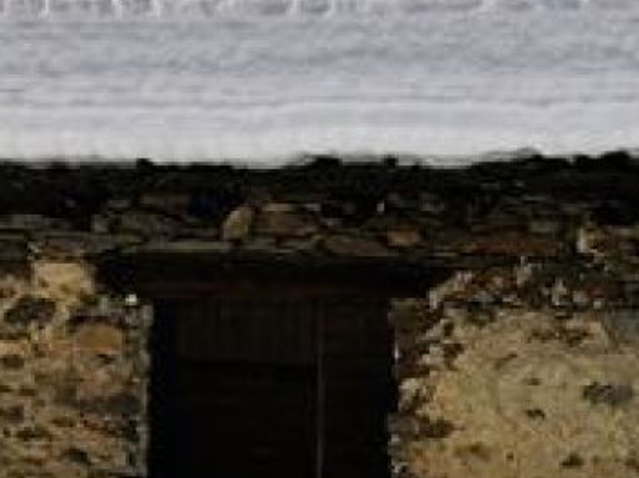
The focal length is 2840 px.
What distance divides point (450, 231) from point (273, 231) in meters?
0.76

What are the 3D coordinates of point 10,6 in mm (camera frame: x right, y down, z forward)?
(-1268, -956, 11721)

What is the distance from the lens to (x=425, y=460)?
442 inches

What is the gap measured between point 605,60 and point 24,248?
8.68ft

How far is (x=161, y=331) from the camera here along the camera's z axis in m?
12.0

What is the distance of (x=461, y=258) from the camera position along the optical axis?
36.5 feet

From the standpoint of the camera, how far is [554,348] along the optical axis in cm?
1097

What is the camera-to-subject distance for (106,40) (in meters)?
11.5

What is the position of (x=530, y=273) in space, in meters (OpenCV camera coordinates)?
(0.82, 0.13, 11.01)

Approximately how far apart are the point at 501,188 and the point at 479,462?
1.15 metres

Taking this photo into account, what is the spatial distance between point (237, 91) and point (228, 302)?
116cm

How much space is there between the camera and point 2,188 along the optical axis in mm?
11704

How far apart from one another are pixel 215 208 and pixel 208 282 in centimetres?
31

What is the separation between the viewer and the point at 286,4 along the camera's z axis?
1132 centimetres

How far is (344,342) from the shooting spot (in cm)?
1220

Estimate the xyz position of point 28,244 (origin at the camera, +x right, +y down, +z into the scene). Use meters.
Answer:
(-1.21, 0.02, 11.82)

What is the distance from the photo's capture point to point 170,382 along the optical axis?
12.1 meters
